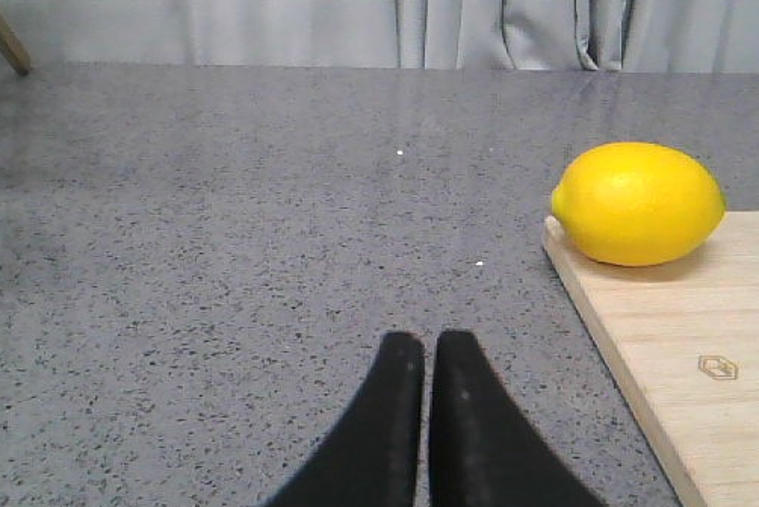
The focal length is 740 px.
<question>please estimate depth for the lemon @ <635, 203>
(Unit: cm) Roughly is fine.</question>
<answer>36</answer>
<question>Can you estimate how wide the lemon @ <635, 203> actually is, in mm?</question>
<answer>87</answer>
